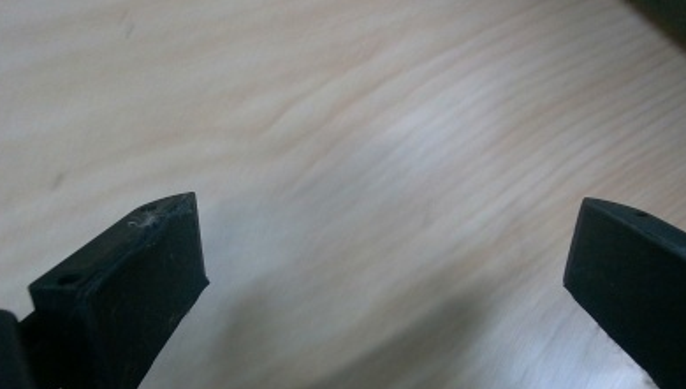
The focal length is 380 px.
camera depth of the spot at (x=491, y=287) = 0.119 metres
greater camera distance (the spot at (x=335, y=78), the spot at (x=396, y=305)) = the spot at (x=335, y=78)
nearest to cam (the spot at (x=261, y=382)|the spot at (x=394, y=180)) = the spot at (x=261, y=382)
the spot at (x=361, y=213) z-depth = 0.128 metres
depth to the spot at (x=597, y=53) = 0.165 metres
